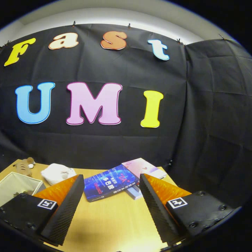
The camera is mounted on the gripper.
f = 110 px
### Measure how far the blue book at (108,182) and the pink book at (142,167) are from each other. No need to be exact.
Straight line: 215 millimetres.

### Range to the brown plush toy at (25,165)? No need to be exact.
Close to 475 millimetres.

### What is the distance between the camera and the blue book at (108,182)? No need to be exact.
I'd estimate 490 millimetres.

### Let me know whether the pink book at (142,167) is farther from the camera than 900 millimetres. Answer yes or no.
no

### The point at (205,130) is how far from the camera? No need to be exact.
720 millimetres, roughly.

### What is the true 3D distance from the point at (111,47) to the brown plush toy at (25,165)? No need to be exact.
I'd say 1100 millimetres.

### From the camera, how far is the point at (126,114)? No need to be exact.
Close to 767 millimetres.

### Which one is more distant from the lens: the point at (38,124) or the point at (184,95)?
It's the point at (184,95).

